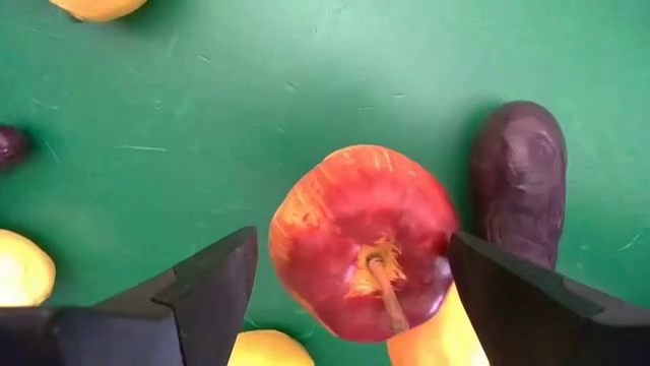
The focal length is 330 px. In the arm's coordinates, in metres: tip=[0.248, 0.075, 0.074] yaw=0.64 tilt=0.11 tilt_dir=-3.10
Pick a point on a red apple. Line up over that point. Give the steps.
Red apple: pixel (364, 254)
Spot straight below the gripper: (356, 240)
Error right in the picture ≈ 0.002 m
Error up in the picture ≈ 0.000 m
Picture right, in the arm's axes = (cos(yaw), sin(yaw)) = (cos(0.64), sin(0.64)) = (0.802, 0.597)
Picture up, in the arm's axes = (-sin(yaw), cos(yaw)) = (-0.597, 0.802)
Move = error right × picture right + error up × picture up = 0.002 × (0.802, 0.597) + 0.000 × (-0.597, 0.802) = (0.002, 0.001) m
Goal = tip + move = (0.248, 0.075) + (0.002, 0.001) = (0.250, 0.076) m
Length of the move = √(0.002² + 0.001²) = 0.002 m
Lined up to begin with (within 0.02 m)? 0.002 < 0.02, so yes
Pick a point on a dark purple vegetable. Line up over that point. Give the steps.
Dark purple vegetable: pixel (518, 178)
Spot straight below the gripper: (356, 240)
Error right in the picture ≈ 0.071 m
Error up in the picture ≈ 0.011 m
Picture right, in the arm's axes = (cos(yaw), sin(yaw)) = (cos(0.64), sin(0.64)) = (0.802, 0.597)
Picture up, in the arm's axes = (-sin(yaw), cos(yaw)) = (-0.597, 0.802)
Move = error right × picture right + error up × picture up = 0.071 × (0.802, 0.597) + 0.011 × (-0.597, 0.802) = (0.050, 0.051) m
Goal = tip + move = (0.248, 0.075) + (0.050, 0.051) = (0.298, 0.126) m
Length of the move = √(0.050² + 0.051²) = 0.071 m
Lined up to begin with (within 0.02 m)? 0.071 ≥ 0.02, so no
